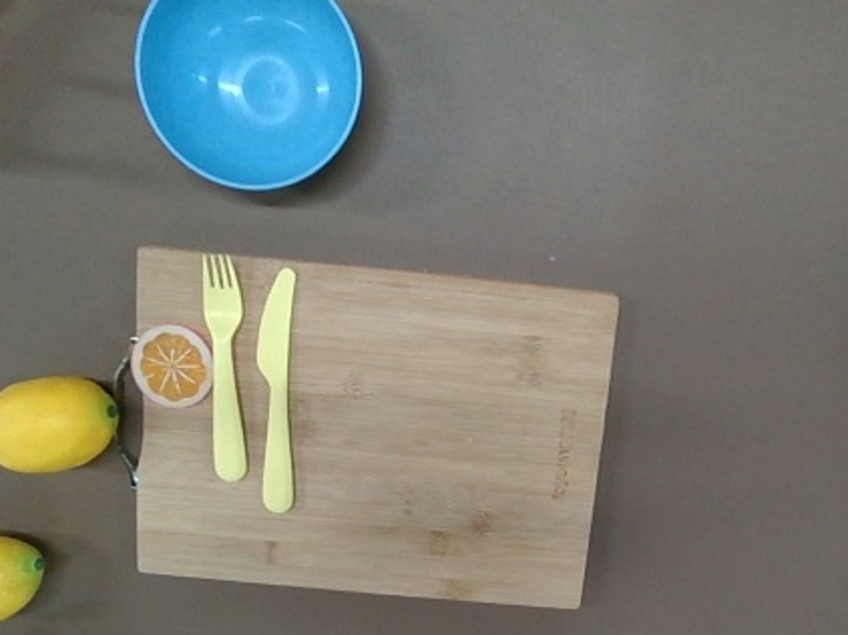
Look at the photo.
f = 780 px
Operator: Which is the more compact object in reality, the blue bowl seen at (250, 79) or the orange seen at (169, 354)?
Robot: The orange.
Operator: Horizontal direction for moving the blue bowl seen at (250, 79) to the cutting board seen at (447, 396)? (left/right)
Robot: Right.
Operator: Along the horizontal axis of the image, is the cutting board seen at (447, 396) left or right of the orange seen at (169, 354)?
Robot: Right.
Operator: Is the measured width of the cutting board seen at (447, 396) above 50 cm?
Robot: No.
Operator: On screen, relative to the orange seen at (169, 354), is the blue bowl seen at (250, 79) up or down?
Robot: Up.
